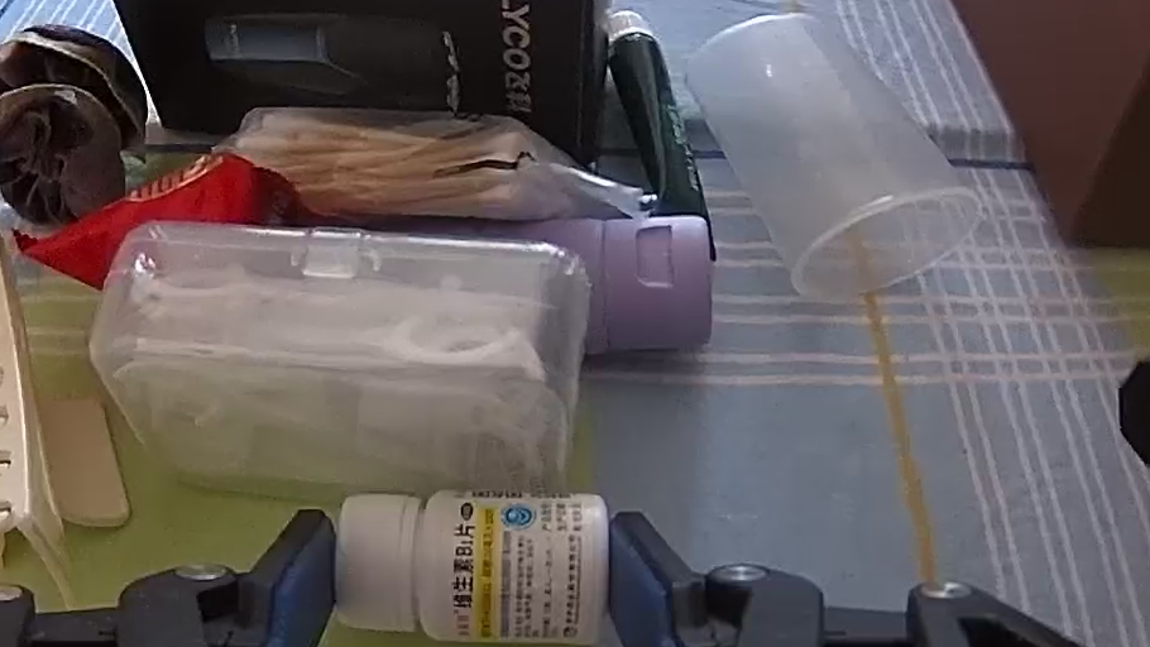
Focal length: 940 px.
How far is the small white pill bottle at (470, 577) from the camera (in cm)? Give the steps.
Actual size ≈ 2.4 cm
Edges: (469, 640), (473, 492)
Size in the image = √((473 - 469)² + (640 - 492)²) = 148 px
Depth = focal length · actual size / size in the image = 940 · 2.4 / 148 = 15.2 cm
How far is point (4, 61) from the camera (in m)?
0.217
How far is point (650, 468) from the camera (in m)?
0.193
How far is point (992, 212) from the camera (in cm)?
23.3
